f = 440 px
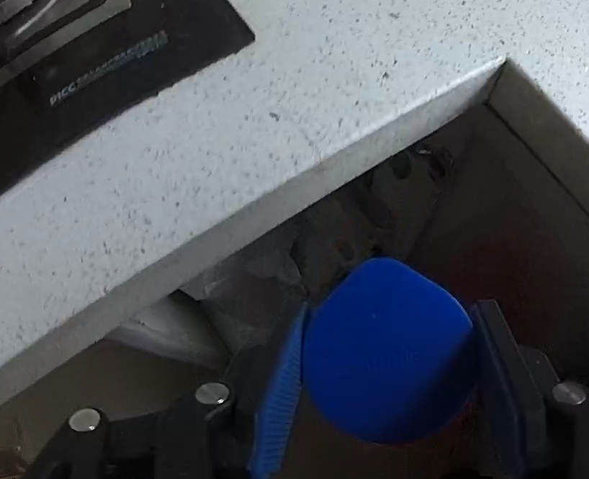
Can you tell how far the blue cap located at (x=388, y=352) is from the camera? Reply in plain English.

Around 101 mm.

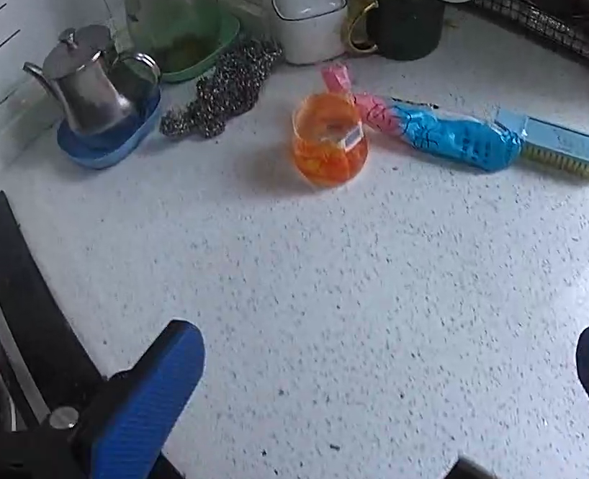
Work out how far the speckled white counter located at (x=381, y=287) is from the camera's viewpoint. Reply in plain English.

About 321 mm from the camera.

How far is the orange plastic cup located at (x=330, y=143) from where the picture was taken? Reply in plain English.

Roughly 330 mm.

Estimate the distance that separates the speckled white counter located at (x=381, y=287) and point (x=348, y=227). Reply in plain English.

Roughly 58 mm.

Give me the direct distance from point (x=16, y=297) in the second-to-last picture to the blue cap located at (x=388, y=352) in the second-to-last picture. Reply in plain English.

Somewhere around 220 mm.

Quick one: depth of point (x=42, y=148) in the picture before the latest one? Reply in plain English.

The depth is 245 mm.

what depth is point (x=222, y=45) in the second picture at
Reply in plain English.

About 482 mm from the camera.

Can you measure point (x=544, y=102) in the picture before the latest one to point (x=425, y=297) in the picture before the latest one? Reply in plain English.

It comes to 215 mm.

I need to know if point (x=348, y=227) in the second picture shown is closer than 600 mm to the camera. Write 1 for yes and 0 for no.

1

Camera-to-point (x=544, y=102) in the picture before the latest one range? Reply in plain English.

Maybe 242 mm.

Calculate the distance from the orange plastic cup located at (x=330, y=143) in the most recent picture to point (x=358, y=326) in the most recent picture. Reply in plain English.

Just about 138 mm.

